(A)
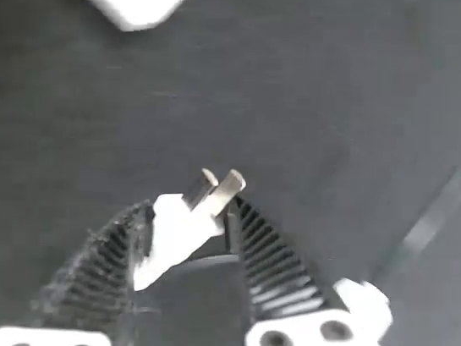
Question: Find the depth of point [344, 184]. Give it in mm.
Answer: 259 millimeters

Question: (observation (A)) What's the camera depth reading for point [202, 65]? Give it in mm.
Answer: 186 millimeters

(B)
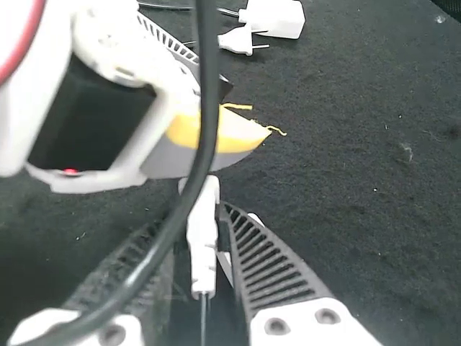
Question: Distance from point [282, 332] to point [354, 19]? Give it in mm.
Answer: 335 millimeters

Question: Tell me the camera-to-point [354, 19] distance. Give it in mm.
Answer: 330 millimeters

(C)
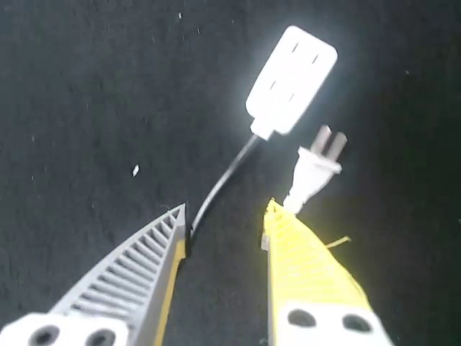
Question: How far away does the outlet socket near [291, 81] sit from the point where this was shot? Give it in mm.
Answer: 163 millimeters

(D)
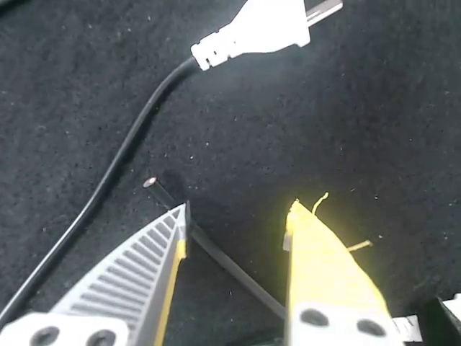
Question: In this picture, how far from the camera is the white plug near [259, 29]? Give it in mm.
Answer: 108 millimeters

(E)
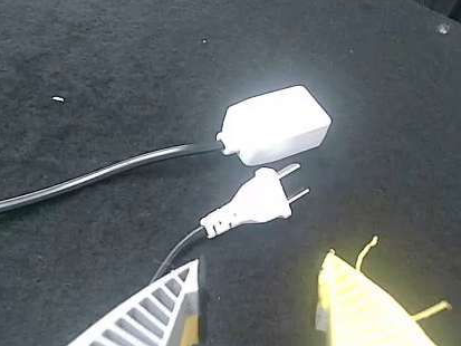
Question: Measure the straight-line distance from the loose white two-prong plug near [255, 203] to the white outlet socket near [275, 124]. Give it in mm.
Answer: 43 millimeters

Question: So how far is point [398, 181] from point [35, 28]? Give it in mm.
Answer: 200 millimeters

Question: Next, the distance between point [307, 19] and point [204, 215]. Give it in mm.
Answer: 169 millimeters

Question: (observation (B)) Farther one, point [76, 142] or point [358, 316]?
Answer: point [358, 316]

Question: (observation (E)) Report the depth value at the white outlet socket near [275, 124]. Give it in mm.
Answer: 237 millimeters

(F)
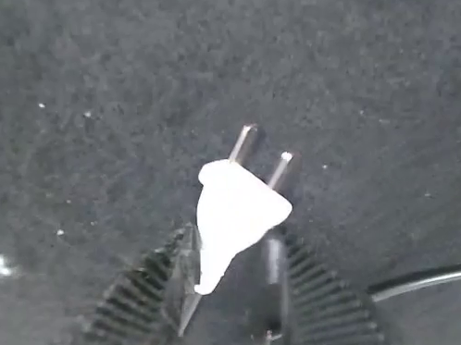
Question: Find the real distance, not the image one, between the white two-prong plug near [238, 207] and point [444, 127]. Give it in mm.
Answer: 62 millimeters

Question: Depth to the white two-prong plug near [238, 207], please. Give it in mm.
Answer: 111 millimeters

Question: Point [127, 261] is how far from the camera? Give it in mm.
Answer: 124 millimeters

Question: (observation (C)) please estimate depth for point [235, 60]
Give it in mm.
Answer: 186 millimeters

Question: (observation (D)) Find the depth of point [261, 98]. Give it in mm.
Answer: 121 millimeters

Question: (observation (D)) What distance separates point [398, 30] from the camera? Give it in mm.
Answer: 126 millimeters

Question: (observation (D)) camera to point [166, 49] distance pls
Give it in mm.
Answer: 113 millimeters

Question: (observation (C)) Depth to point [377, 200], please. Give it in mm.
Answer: 173 millimeters

